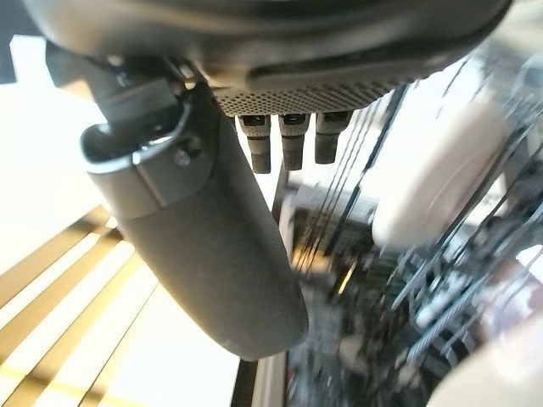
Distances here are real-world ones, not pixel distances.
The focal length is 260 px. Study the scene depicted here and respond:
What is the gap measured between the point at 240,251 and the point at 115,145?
35 millimetres

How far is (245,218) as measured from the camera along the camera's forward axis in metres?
0.061

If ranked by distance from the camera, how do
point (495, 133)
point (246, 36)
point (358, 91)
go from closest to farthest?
1. point (246, 36)
2. point (358, 91)
3. point (495, 133)

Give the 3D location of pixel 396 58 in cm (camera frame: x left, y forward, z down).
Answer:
(-2.3, 4.7, -2.8)

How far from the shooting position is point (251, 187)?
0.063 m

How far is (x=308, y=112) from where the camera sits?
4.01 inches

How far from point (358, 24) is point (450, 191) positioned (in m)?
0.261

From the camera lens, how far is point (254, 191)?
0.064m

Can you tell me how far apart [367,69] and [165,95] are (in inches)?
1.55

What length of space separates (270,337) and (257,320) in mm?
12

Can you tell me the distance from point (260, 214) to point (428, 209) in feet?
0.817

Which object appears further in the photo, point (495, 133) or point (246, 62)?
point (495, 133)

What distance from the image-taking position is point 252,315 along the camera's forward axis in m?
0.074

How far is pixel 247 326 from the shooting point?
76 millimetres

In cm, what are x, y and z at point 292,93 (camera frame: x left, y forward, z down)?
(-0.6, 7.5, -3.5)

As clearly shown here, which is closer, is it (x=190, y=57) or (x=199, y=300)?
(x=190, y=57)

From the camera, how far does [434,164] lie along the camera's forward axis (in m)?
0.233

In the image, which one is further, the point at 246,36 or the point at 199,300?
the point at 199,300

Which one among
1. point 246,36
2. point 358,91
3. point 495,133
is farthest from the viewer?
point 495,133

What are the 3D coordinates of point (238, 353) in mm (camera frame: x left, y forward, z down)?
(11, 86, 47)

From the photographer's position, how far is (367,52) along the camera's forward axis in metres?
0.046

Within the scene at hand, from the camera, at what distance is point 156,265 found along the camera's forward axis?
62mm

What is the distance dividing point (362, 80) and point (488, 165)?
0.254m
